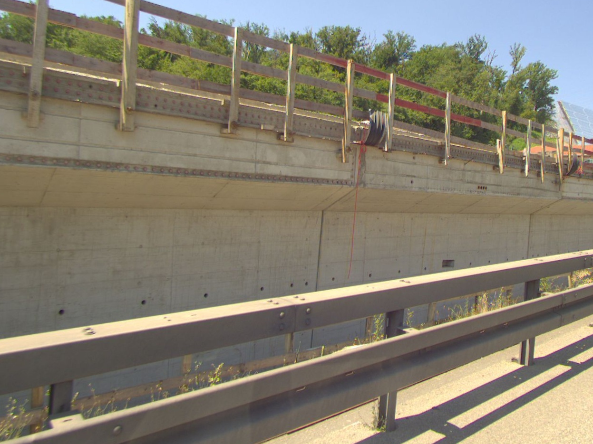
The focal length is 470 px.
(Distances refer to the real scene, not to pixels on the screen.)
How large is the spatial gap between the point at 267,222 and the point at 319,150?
69.9 inches

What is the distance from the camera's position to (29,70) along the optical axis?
5856 mm

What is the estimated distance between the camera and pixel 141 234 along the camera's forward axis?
26.3ft

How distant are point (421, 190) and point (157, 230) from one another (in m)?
6.00

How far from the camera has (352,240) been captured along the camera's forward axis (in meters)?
11.0

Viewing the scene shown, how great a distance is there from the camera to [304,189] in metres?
8.97

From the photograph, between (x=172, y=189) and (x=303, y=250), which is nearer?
(x=172, y=189)

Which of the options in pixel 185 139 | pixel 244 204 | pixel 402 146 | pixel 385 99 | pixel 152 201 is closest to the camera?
pixel 185 139

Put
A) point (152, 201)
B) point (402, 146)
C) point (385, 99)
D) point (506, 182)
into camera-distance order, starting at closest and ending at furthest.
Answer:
point (152, 201)
point (385, 99)
point (402, 146)
point (506, 182)

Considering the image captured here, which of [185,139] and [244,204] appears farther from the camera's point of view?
[244,204]

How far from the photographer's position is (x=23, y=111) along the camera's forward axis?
5.92 meters

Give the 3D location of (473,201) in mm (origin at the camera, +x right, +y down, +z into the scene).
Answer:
(5005, -565, 12956)

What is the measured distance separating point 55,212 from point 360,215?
20.9ft

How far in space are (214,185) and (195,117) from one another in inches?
45.7

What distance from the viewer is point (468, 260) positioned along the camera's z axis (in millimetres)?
14071

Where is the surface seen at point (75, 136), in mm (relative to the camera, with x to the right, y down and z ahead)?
(-2865, -1083, 6354)

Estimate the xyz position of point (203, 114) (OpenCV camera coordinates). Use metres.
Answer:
(-1.43, -1.61, 7.38)

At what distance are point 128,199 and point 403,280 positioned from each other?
7.38m

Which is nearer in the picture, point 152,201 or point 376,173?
point 152,201

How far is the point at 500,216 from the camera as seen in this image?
593 inches

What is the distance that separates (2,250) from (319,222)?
570 centimetres

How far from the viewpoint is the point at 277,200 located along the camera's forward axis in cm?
919

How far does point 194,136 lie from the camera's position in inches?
287
